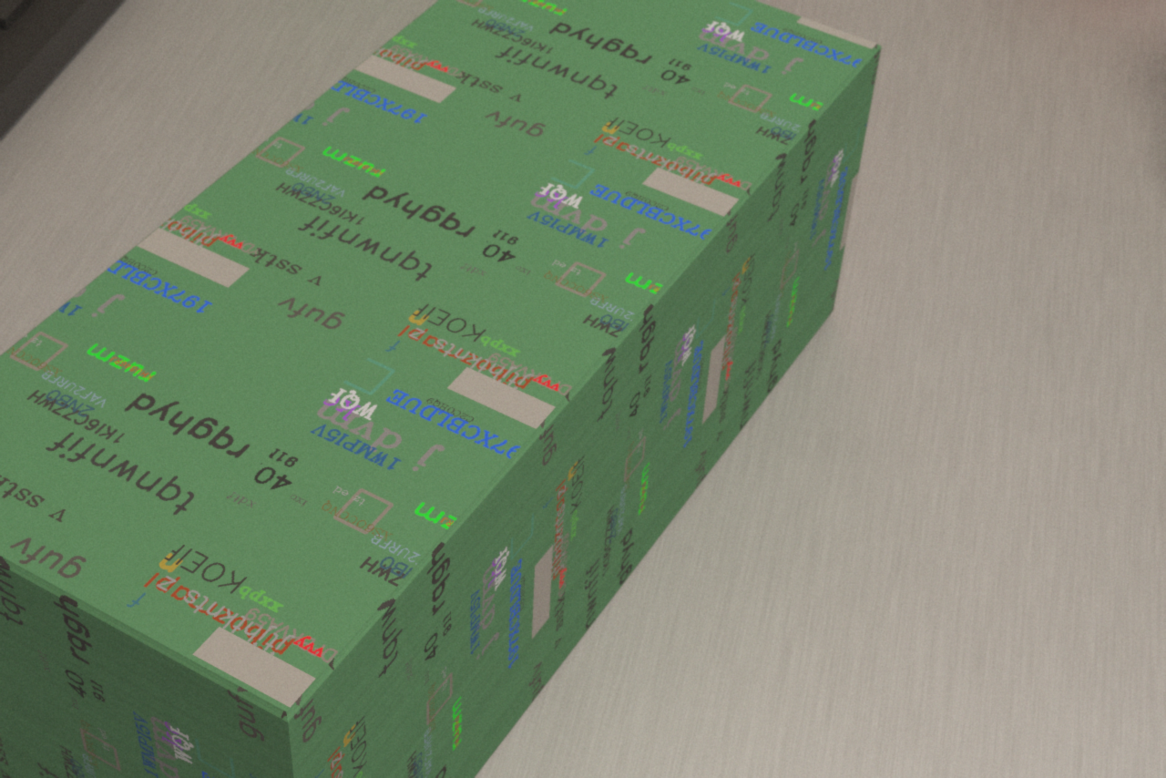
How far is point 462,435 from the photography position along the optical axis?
283 millimetres

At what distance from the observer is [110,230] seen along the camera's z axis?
1.376 ft

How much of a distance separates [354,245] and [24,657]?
0.08 metres

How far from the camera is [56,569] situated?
0.26m

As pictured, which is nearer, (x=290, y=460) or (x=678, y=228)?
(x=290, y=460)

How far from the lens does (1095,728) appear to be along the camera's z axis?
0.34m

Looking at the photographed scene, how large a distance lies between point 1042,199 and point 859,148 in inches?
3.28

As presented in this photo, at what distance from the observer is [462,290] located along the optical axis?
0.31m

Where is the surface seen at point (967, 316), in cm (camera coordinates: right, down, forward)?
(8.3, -1.6, 41.2)

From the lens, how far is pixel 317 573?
10.34 inches

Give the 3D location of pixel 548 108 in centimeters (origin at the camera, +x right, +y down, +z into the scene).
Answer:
(-0.6, -5.0, 34.3)

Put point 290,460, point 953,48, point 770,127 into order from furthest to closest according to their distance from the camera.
point 953,48, point 770,127, point 290,460

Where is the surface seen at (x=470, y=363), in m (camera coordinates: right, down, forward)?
(-0.017, -0.004, 0.294)

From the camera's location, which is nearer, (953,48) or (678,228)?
(678,228)

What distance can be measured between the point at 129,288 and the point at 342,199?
0.04 metres

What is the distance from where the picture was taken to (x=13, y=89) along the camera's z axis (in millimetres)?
438

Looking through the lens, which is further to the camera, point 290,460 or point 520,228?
point 520,228

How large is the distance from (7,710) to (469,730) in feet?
0.23

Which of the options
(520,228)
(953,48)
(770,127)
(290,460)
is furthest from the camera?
(953,48)

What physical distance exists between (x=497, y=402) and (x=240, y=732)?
64 mm

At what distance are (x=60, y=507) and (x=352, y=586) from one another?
0.04 meters

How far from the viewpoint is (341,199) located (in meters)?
0.32

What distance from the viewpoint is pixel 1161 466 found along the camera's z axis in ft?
1.25
